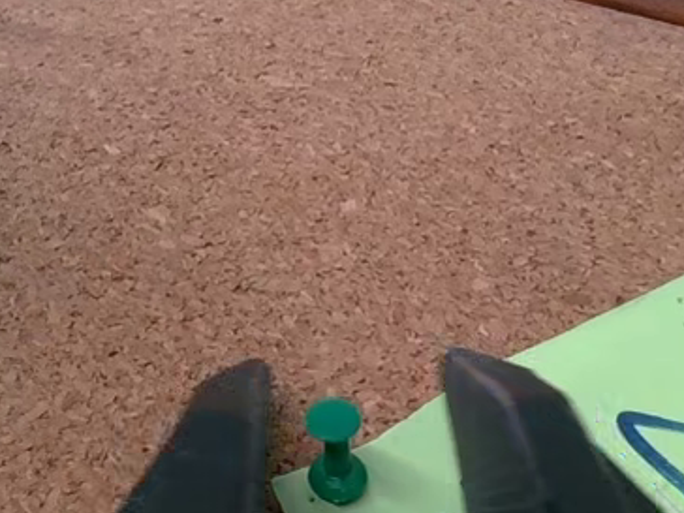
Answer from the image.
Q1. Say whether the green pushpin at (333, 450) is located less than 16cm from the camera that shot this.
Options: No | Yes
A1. Yes

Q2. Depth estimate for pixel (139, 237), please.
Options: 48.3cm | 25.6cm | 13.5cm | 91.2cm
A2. 13.5cm

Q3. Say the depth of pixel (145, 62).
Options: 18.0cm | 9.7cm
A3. 18.0cm

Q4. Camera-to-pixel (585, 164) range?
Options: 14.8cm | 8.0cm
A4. 14.8cm

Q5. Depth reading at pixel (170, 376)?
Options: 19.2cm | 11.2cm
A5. 11.2cm

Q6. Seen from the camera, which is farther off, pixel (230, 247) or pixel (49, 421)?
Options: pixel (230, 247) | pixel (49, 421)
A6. pixel (230, 247)

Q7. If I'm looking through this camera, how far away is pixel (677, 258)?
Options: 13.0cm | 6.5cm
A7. 13.0cm

